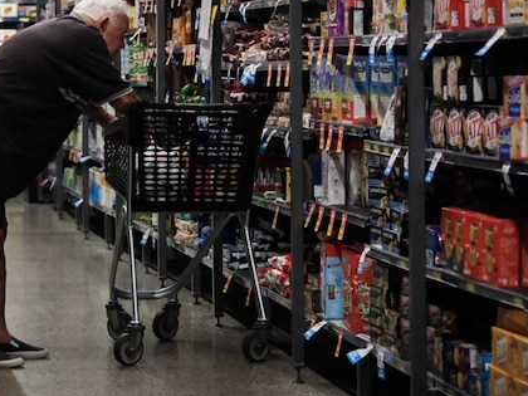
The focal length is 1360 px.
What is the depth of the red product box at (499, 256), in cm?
417.2
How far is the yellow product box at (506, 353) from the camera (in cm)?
421.1
